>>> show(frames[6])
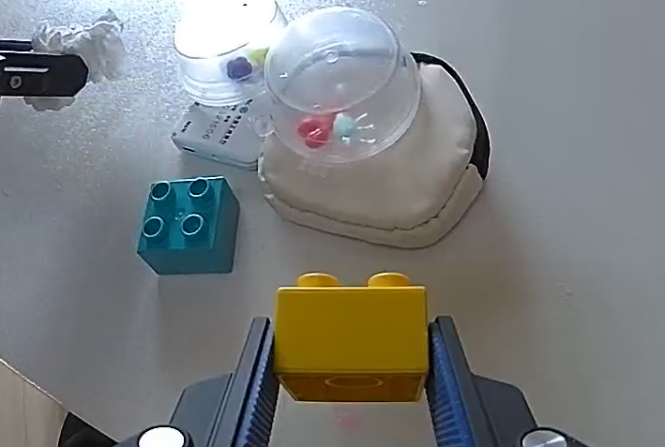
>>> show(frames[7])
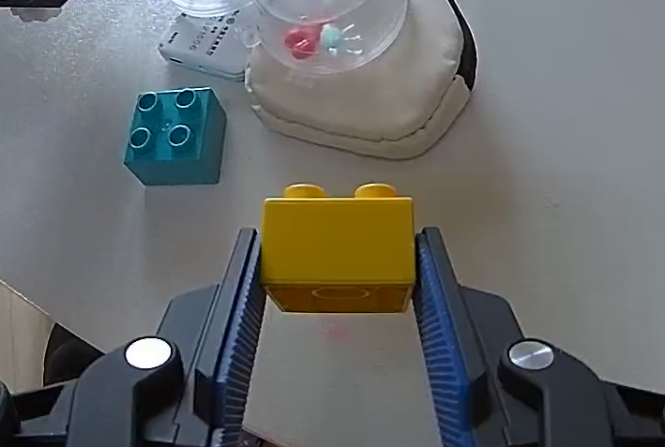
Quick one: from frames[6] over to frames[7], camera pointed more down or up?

Down.

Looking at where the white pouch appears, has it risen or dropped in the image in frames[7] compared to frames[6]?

Risen.

